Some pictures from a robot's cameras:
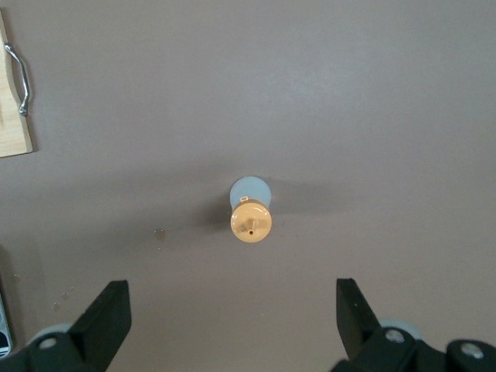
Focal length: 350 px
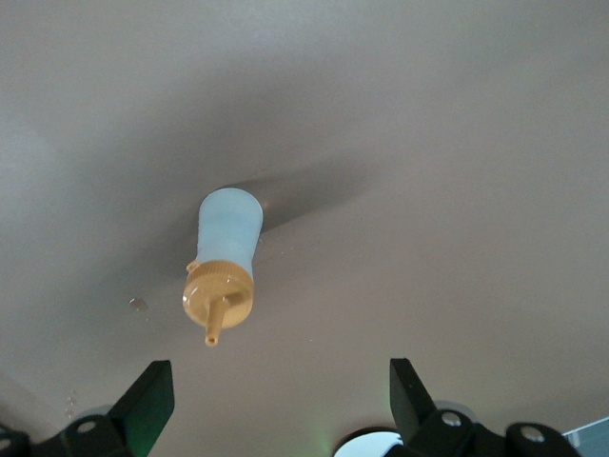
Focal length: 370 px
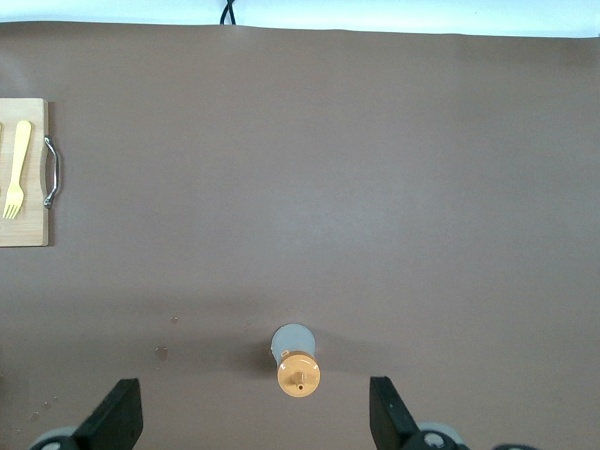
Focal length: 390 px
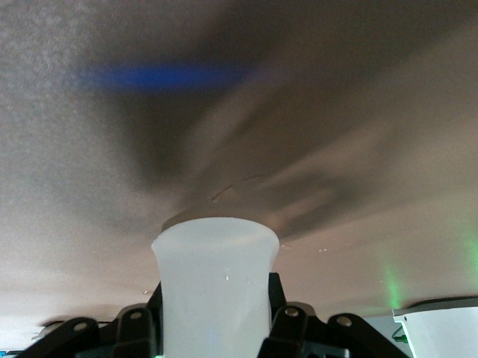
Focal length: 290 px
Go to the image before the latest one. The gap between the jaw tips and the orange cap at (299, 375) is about 33 centimetres.
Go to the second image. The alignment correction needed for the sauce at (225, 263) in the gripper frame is 5 centimetres to the left and 2 centimetres up.
